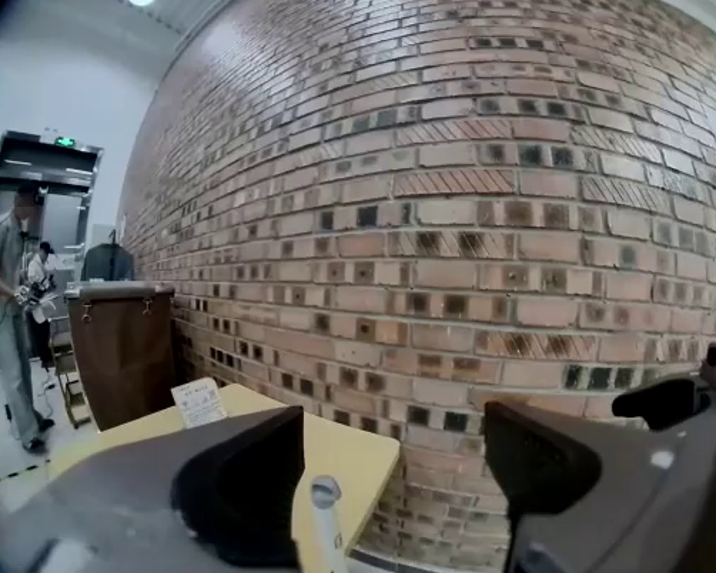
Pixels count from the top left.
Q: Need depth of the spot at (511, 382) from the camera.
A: 31.5 centimetres
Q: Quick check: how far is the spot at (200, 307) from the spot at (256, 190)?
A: 52.5 centimetres
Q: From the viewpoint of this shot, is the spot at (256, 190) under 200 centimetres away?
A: yep
